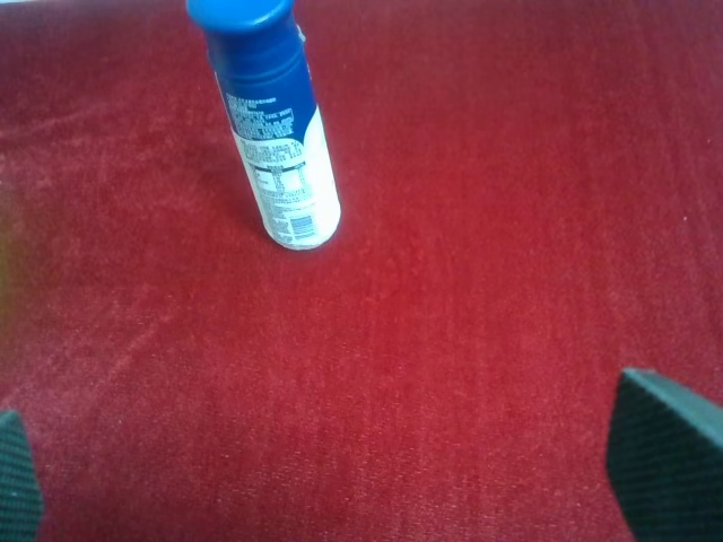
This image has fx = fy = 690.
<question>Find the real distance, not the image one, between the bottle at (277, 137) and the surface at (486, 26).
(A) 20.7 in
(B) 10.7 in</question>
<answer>B</answer>
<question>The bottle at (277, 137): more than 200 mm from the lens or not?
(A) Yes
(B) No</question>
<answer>A</answer>
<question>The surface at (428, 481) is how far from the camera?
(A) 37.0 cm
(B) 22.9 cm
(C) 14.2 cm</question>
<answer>A</answer>
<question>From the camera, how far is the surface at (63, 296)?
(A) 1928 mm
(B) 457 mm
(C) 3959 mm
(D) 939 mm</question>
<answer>B</answer>
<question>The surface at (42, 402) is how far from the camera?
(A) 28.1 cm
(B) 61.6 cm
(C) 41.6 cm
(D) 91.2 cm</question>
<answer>C</answer>
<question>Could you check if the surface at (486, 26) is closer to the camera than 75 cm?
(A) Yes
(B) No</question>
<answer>A</answer>
